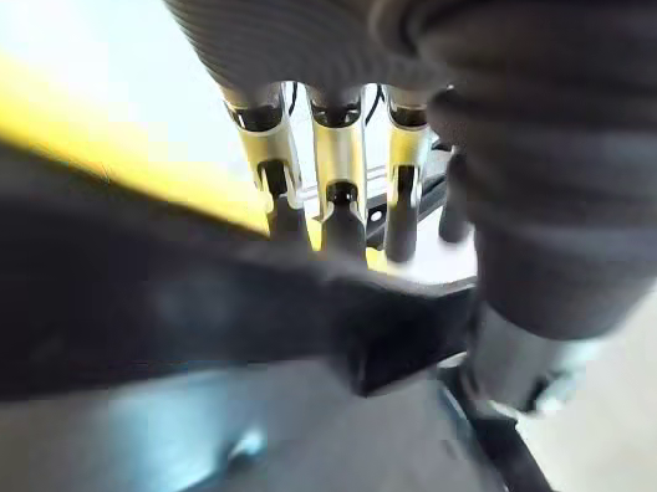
Q: What's the distance to pixel column 533, row 185 from the camera position in centimetres? Answer in JSON.
A: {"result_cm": 6.0}
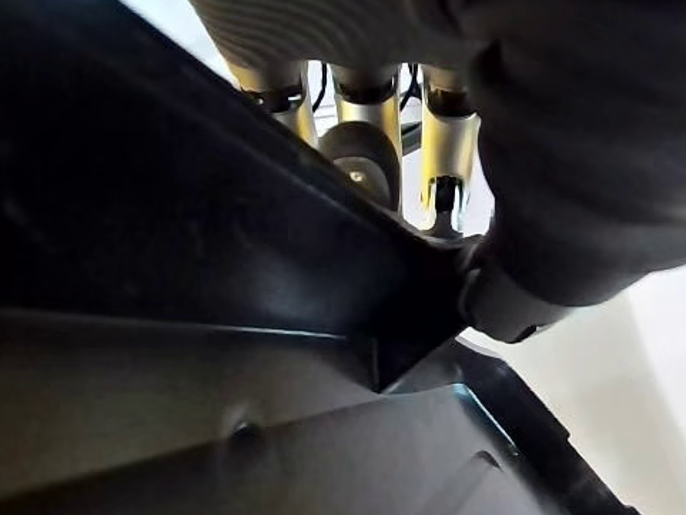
Q: What's the distance to pixel column 224, row 365 from the camera position in centimetres? Answer in JSON.
A: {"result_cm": 8.0}
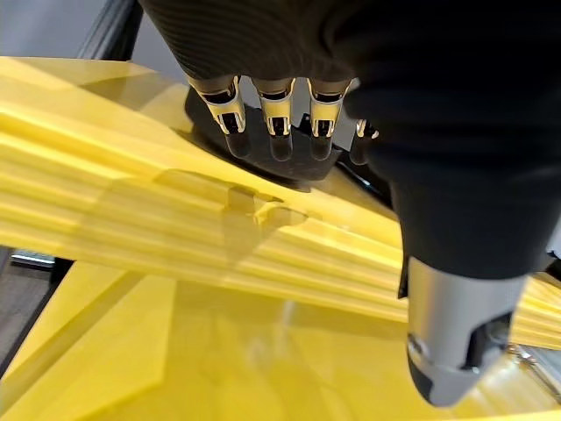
Q: What's the distance to pixel column 67, row 240 from the camera position in centimetres? Answer in JSON.
A: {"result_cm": 11.6}
